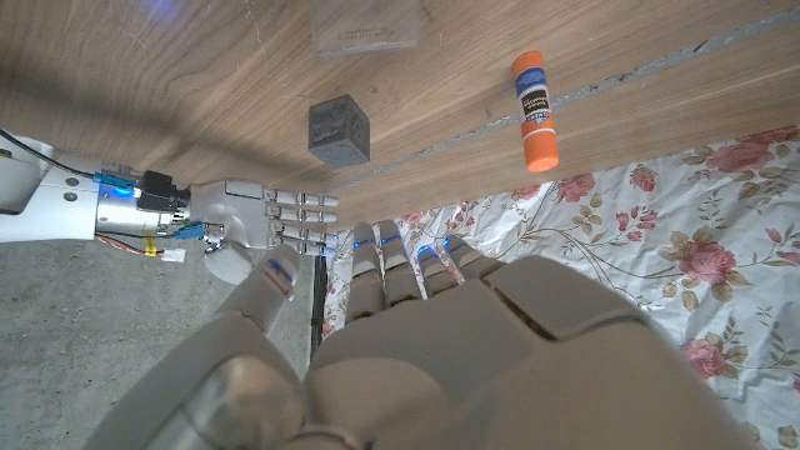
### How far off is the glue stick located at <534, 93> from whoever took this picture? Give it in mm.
Approx. 259 millimetres.

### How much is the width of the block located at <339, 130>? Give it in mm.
Approx. 72 millimetres.

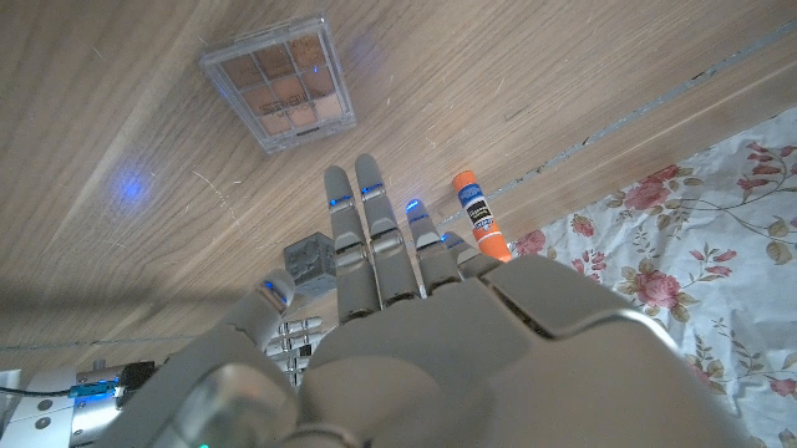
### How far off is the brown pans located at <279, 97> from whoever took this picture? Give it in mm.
Approx. 180 millimetres.

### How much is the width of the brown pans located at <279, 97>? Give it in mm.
Approx. 55 millimetres.

